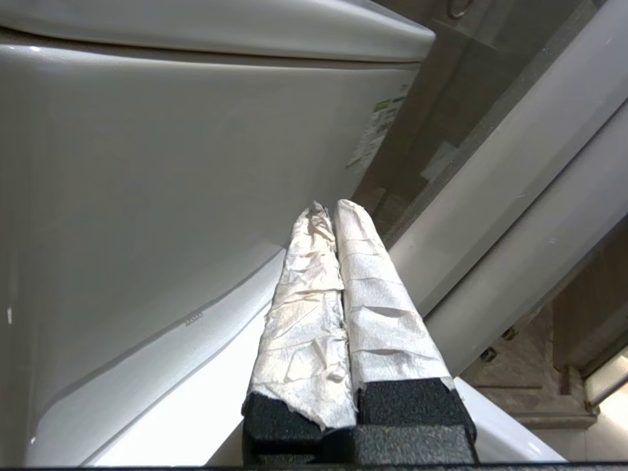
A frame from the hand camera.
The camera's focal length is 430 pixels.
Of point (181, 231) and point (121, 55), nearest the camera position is point (121, 55).
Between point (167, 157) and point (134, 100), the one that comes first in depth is point (134, 100).
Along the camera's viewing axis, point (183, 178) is 18.1 cm out.
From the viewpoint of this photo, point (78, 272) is 16.0 cm away.
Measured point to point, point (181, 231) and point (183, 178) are 3.1 cm apart.
